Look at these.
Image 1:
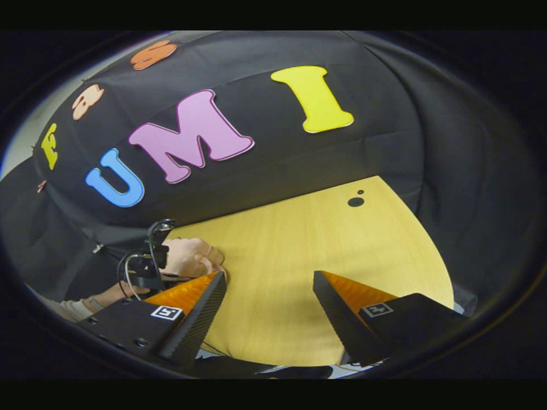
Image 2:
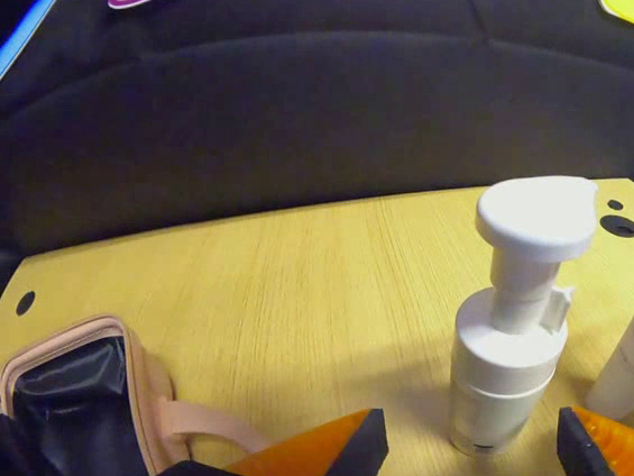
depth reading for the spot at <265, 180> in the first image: 59.7 cm.
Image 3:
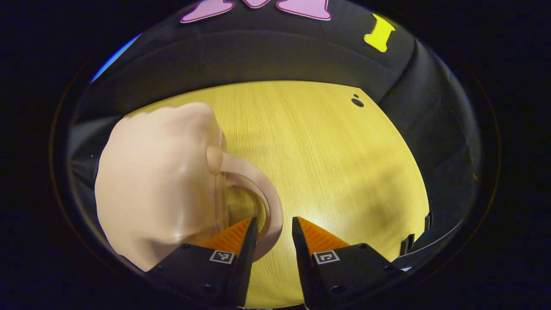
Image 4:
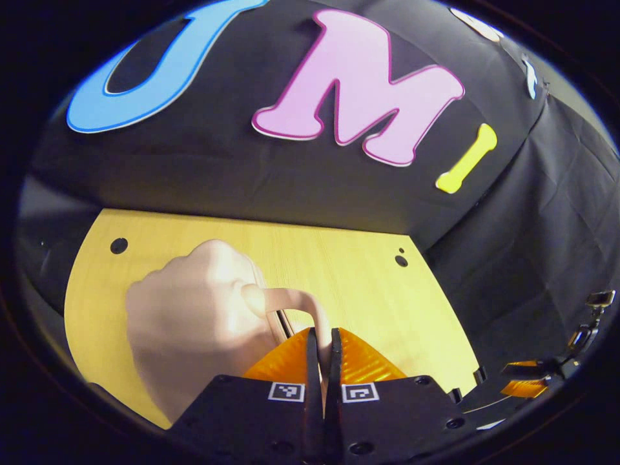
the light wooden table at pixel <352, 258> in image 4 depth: 63.1 cm.
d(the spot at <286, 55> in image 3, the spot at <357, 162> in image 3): 39.4 cm.
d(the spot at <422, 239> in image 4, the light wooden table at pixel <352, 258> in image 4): 38.5 cm.
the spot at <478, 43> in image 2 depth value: 30.4 cm.
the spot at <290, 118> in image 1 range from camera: 42.4 cm.
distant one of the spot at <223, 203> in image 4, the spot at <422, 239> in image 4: The spot at <422, 239> in image 4.
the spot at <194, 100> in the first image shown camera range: 34.8 cm.
